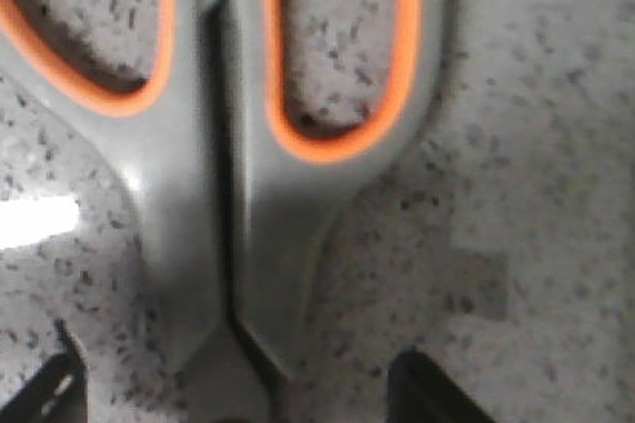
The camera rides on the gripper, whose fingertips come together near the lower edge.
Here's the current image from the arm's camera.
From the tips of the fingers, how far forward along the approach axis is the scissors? around 2 centimeters
